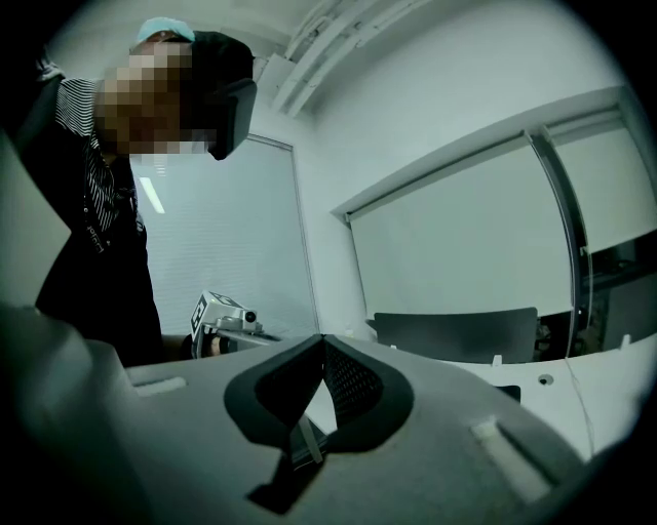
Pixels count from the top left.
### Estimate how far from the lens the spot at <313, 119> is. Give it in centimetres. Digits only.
129.2

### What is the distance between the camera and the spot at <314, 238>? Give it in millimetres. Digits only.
1056

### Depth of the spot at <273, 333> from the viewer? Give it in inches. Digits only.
30.7

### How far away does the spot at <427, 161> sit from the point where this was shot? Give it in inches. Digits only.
26.3

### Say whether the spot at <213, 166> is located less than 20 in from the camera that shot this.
no

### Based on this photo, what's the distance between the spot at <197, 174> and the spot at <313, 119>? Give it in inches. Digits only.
52.1

